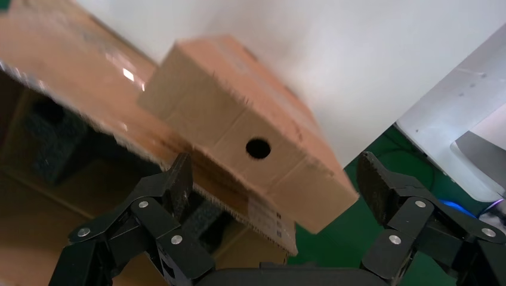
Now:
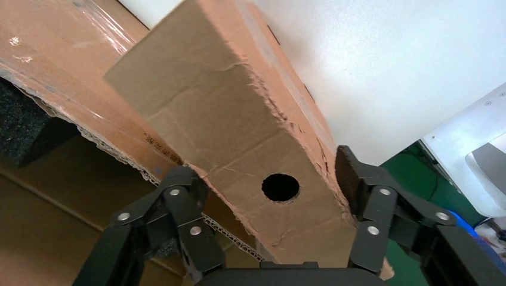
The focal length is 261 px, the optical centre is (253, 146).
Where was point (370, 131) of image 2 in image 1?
[344, 127]
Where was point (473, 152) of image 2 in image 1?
[456, 141]
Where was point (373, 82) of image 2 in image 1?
[338, 86]
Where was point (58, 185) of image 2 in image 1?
[84, 199]
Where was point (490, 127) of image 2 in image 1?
[468, 116]
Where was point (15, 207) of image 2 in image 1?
[52, 218]
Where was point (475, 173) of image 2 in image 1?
[462, 161]
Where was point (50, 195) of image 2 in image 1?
[78, 207]
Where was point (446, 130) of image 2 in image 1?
[428, 123]
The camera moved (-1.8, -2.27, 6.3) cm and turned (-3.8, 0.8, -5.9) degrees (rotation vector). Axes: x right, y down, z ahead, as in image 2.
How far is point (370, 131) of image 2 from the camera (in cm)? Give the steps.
In image 1: (344, 127)
Lens distortion: small
Corrected for the turn = (344, 127) rotated by (3.8, -0.8, 5.9) degrees = (343, 119)
Shift in x = 343 - 370 = -27 px
Pixels from centre = 343 - 253 = 90 px
Depth = (focal length * move right - pixels from centre * move ahead) / shift = (261 * (-1.8) - 90 * 6.3) / (-27) = (-469.8 - 567) / (-27) = -1036.8 / (-27) = 38.4 cm
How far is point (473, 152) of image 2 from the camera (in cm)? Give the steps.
In image 1: (456, 141)
Lens distortion: small
Corrected for the turn = (456, 141) rotated by (3.8, -0.8, 5.9) degrees = (451, 144)
Shift in x = 451 - 473 = -22 px
Pixels from centre = 451 - 253 = 198 px
Depth = (focal length * move right - pixels from centre * move ahead) / shift = (261 * (-1.8) - 198 * 6.3) / (-22) = (-469.8 - 1247.4) / (-22) = -1717.2 / (-22) = 78.1 cm
